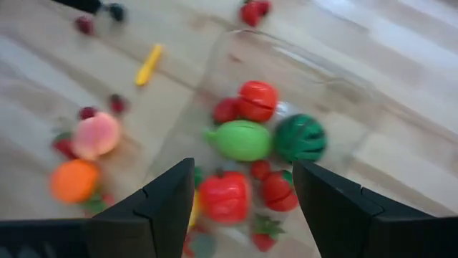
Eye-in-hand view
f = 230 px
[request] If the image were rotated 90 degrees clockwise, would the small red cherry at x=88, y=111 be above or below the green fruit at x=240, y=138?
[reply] Above
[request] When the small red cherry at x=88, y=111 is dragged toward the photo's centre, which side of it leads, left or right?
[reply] Right
